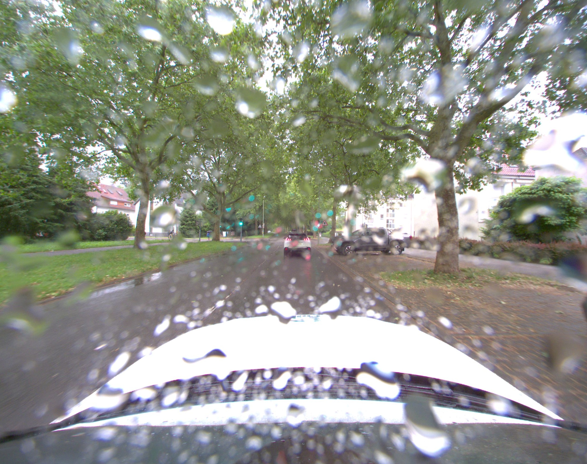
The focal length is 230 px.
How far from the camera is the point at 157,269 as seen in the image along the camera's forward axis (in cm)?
920

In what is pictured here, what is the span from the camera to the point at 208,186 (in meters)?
30.7

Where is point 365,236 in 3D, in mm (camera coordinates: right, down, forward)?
(4696, 276, 14758)

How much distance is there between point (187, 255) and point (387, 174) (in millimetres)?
11687

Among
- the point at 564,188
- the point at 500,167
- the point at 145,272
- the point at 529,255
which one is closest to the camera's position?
the point at 145,272

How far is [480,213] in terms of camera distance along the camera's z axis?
21.0m

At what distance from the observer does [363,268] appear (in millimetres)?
9382

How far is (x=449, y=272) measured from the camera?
6.73 m

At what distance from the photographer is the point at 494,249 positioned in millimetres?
12588

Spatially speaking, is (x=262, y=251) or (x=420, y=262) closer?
(x=420, y=262)

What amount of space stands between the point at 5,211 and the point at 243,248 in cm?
1935

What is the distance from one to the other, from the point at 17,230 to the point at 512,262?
1406 inches

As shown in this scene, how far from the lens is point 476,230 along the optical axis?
21.4 m

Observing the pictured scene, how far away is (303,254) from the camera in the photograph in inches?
554

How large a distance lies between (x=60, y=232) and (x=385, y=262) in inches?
1233

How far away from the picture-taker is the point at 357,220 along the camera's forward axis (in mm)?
52015

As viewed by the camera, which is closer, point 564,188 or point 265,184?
point 564,188

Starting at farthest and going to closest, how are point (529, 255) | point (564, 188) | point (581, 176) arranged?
point (581, 176), point (564, 188), point (529, 255)

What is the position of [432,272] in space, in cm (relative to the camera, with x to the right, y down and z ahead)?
(433, 125, 699)

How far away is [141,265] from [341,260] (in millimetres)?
9039

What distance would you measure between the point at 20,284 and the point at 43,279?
2.07 feet

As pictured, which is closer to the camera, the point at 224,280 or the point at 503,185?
the point at 224,280

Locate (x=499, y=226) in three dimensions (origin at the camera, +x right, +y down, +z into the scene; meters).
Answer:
(14.86, -0.37, 16.09)
